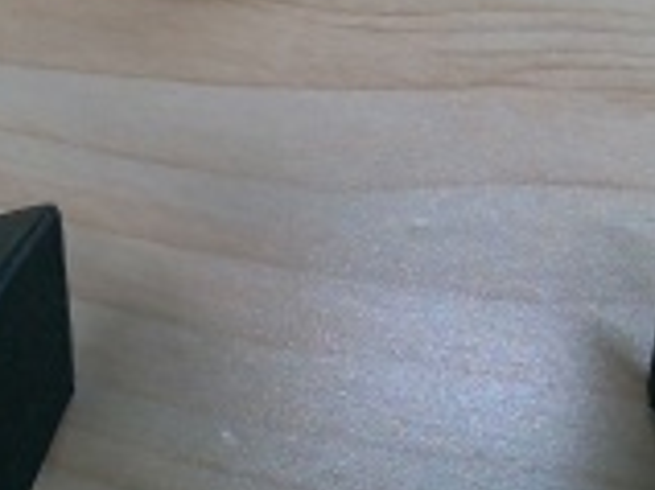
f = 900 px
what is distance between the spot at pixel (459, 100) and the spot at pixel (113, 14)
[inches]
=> 2.0 inches
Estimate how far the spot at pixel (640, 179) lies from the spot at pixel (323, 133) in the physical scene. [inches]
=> 1.7 inches
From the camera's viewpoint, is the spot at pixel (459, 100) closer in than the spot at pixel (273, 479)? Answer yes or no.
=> no
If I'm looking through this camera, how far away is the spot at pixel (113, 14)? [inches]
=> 5.1 inches
